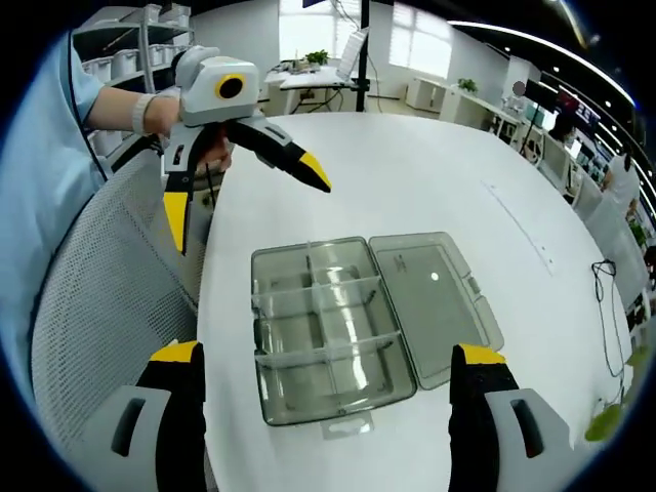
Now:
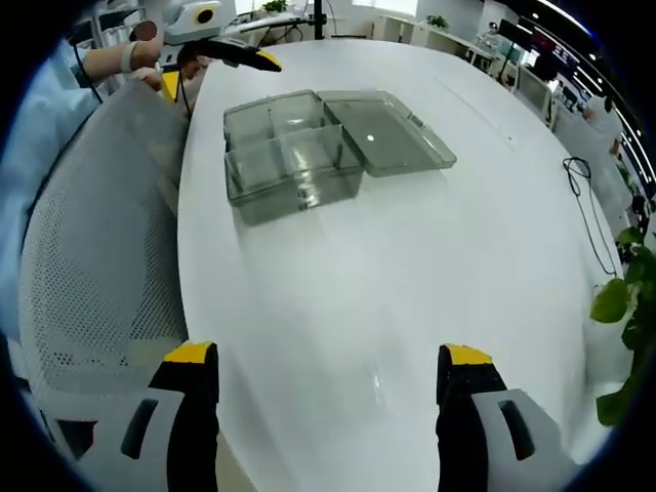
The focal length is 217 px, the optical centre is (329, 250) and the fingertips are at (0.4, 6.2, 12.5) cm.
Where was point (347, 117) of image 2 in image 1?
[400, 284]
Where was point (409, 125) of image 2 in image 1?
[464, 289]
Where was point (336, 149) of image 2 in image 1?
[384, 339]
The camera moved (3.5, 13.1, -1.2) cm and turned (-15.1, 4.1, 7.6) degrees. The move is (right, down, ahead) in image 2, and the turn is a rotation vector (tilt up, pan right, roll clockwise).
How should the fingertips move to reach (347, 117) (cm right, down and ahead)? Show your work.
Match in image 1: (400, 284)
Lens distortion: too large to triangulate
Estimated depth ≈ 22.5 cm
Right of the camera ≈ 2.3 cm
Down from the camera ≈ -16.0 cm
Offset = (right, down, depth) − fingertips = (2.3, -16.0, 22.5) − (0.4, 6.2, 12.5) = (1.9, -22.2, 10.0) cm
Between the fingers? no
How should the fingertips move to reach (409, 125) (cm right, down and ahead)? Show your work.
Match in image 1: (464, 289)
Lens distortion: too large to triangulate
Estimated depth ≈ 22.8 cm
Right of the camera ≈ 10.2 cm
Down from the camera ≈ -15.8 cm
Offset = (right, down, depth) − fingertips = (10.2, -15.8, 22.8) − (0.4, 6.2, 12.5) = (9.8, -22.0, 10.3) cm
Between the fingers? no
